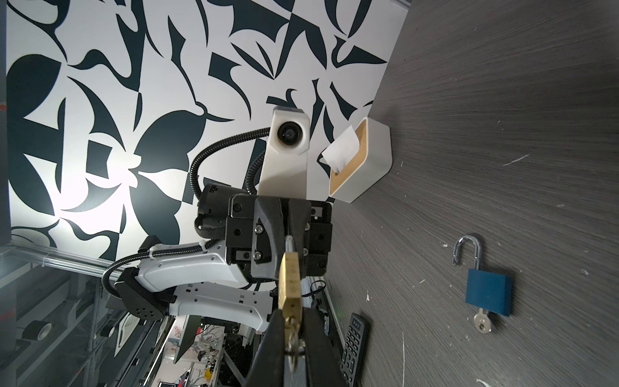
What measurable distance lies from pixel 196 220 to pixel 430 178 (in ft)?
1.131

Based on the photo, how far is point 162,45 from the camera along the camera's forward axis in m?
0.576

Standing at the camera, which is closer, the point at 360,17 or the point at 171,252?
the point at 171,252

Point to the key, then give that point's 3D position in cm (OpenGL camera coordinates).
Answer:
(292, 345), at (-0.1, -5.4, -8.3)

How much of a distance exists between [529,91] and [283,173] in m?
0.288

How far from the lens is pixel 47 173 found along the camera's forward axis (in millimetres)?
630

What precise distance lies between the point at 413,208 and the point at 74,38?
0.870 metres

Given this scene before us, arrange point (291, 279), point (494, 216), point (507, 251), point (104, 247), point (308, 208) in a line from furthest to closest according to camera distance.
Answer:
1. point (104, 247)
2. point (494, 216)
3. point (507, 251)
4. point (308, 208)
5. point (291, 279)

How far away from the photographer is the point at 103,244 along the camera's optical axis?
71.3 cm

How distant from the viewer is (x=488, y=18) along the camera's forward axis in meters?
0.318

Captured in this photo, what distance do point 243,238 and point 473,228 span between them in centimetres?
26.5

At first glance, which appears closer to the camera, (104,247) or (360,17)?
(360,17)

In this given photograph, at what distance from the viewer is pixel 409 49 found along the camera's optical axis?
1.662ft

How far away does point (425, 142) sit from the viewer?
14.63 inches

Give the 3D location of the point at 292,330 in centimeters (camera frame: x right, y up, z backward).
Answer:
(-0.1, -4.9, -8.5)

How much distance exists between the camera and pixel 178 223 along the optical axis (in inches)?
28.49

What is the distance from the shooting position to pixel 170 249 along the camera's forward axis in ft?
1.202

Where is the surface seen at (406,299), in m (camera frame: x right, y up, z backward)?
(0.164, -0.143, -0.320)
